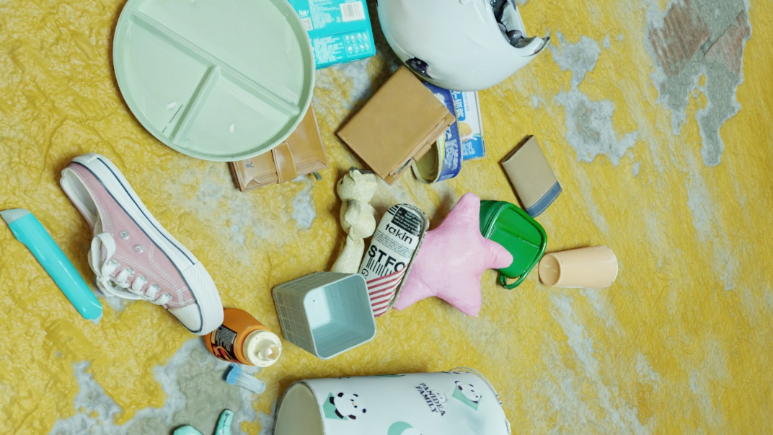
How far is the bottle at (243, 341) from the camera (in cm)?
78.2
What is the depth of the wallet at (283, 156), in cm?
85.1
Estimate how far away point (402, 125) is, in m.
0.887
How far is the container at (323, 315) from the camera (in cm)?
85.5
